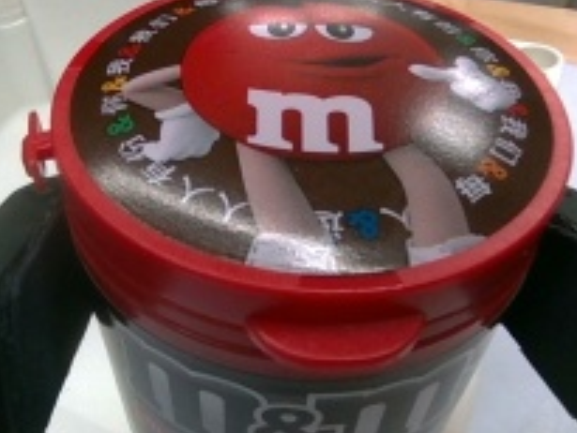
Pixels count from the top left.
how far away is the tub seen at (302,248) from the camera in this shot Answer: approx. 2.5 inches
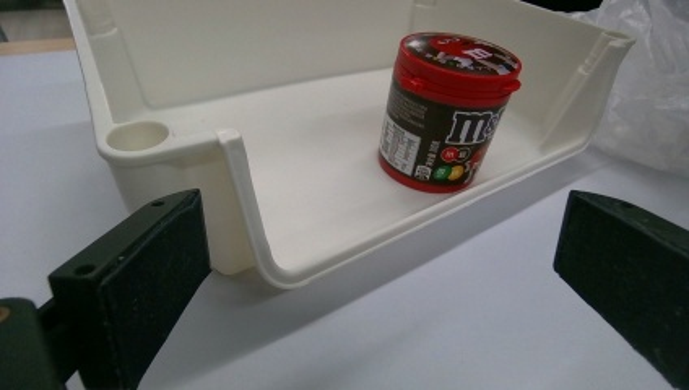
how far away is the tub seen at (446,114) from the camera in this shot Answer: approx. 7.1 inches
